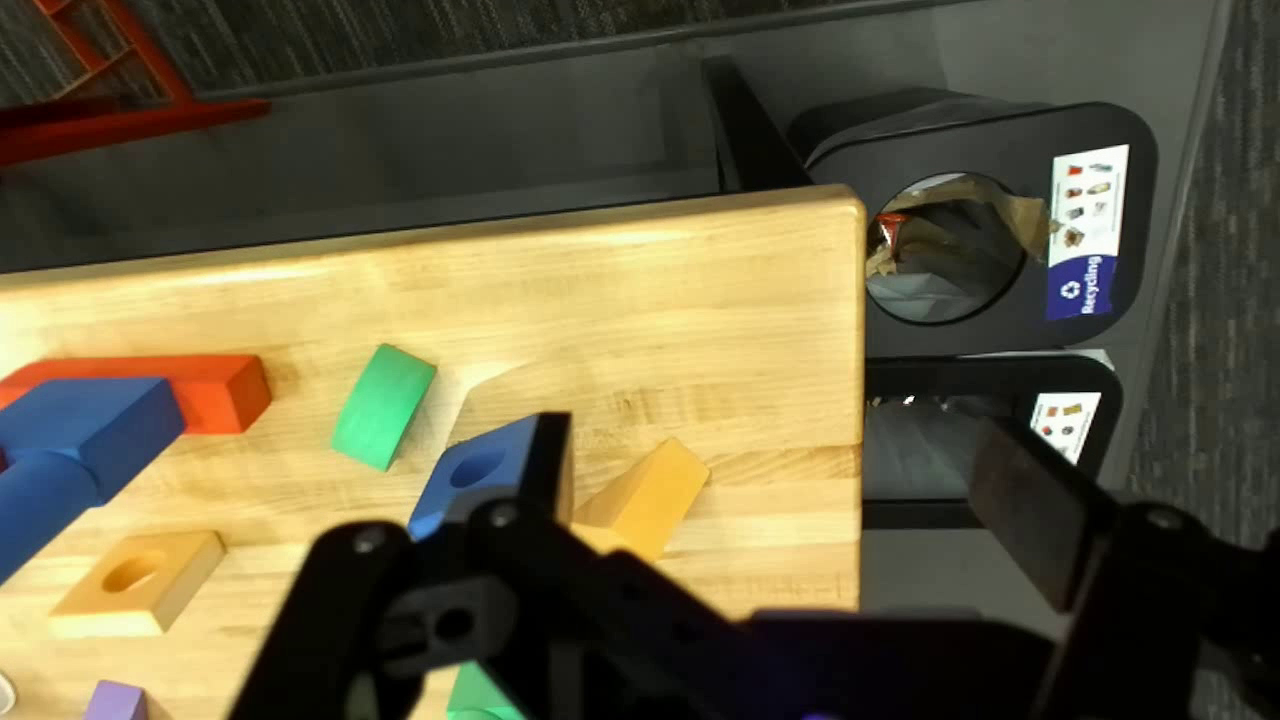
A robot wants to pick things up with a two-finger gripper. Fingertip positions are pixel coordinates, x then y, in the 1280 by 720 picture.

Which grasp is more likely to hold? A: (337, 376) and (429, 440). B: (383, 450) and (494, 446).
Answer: A

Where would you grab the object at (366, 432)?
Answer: [[342, 379], [432, 420]]

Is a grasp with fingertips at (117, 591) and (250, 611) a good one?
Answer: No

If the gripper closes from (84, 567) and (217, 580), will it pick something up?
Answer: No

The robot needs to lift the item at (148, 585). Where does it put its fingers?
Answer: [[69, 580], [201, 595]]

